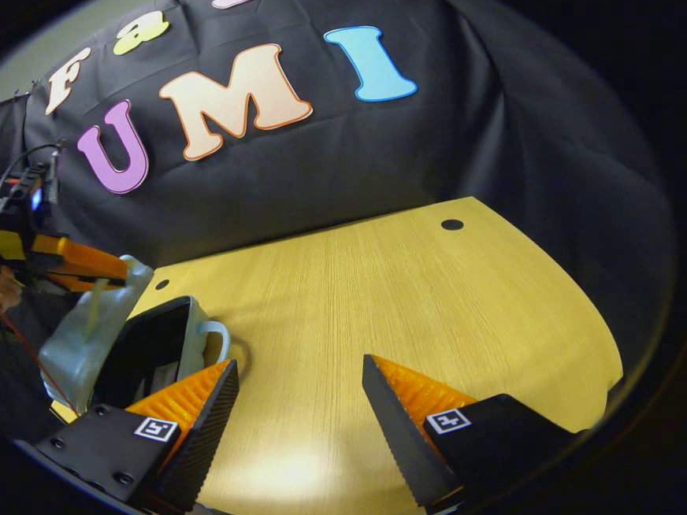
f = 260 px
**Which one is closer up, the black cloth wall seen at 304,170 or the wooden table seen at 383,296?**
wooden table

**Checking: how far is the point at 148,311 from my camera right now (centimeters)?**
39.5

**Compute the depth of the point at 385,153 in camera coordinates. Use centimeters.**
59.6

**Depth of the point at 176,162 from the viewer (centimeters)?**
53.6

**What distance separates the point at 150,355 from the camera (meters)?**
0.378

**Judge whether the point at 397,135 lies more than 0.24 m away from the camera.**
yes

